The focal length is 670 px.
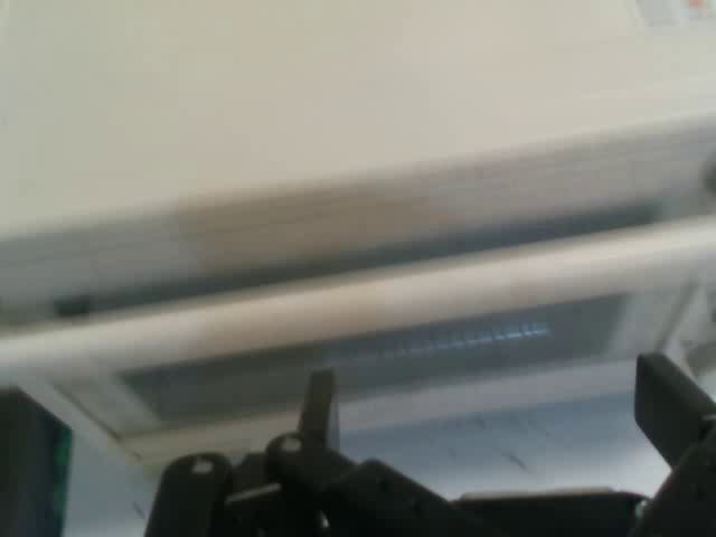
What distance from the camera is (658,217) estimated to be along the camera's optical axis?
321 mm

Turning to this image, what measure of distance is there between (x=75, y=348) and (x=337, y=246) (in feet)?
0.39

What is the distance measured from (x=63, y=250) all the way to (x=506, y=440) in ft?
1.22

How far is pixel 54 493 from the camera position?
52.5 cm

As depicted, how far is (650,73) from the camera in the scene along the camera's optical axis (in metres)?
0.29

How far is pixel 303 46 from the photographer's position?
322 millimetres

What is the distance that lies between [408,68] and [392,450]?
334mm

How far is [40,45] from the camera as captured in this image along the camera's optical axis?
338 millimetres

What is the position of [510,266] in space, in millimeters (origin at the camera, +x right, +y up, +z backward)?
(62, 0, -278)

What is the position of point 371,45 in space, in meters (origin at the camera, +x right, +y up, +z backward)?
(0.006, 0.104, -0.318)

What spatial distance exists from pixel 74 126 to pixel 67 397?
12.7 cm

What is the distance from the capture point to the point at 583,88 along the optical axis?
0.959 feet

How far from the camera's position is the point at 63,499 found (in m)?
0.53

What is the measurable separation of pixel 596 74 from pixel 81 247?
0.23 metres

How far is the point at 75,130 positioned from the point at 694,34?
278mm

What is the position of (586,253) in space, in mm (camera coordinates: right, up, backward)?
(93, 6, -278)

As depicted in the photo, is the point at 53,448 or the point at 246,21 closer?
the point at 246,21

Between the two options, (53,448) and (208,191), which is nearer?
(208,191)

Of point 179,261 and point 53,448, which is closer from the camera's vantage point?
point 179,261

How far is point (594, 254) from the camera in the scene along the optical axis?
0.28 metres

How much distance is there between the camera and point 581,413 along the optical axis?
543 mm
